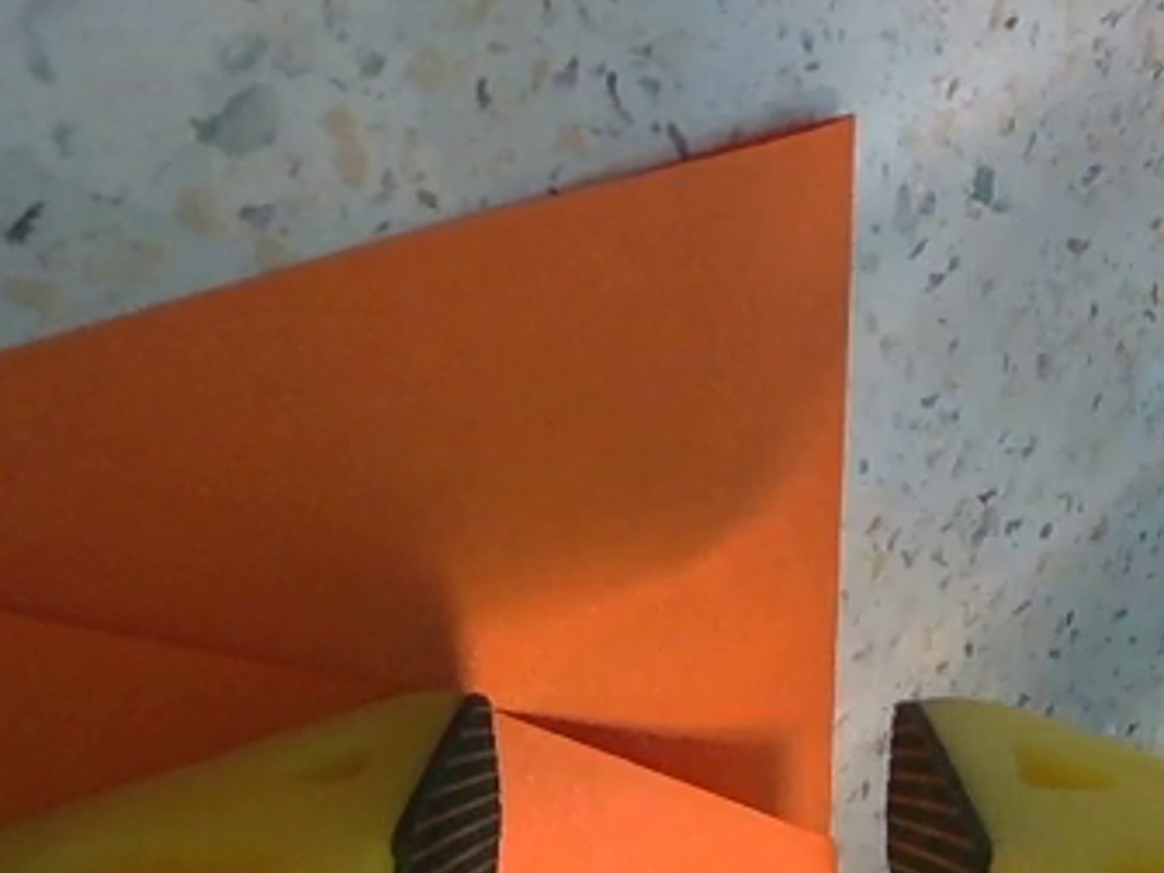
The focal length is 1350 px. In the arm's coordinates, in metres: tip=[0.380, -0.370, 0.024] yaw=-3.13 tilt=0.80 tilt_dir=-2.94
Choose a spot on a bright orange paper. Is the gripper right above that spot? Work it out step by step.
Bright orange paper: pixel (514, 455)
Going straight down, the gripper lands at: (584, 685)
Error right in the picture ≈ -0.006 m
Error up in the picture ≈ 0.021 m
Picture right, in the arm's axes = (cos(yaw), sin(yaw)) = (cos(-3.13), sin(-3.13)) = (-1.000, -0.012)
Picture up, in the arm's axes = (-sin(yaw), cos(yaw)) = (0.012, -1.000)
Move = error right × picture right + error up × picture up = -0.006 × (-1.000, -0.012) + 0.021 × (0.012, -1.000) = (0.006, -0.021) m
New position = tip + move = (0.380, -0.370) + (0.006, -0.021) = (0.386, -0.391) m
Length of the move = √(0.006² + (-0.021)²) = 0.022 m
Lined up (within 0.02 m)? 0.022 ≥ 0.02, so no
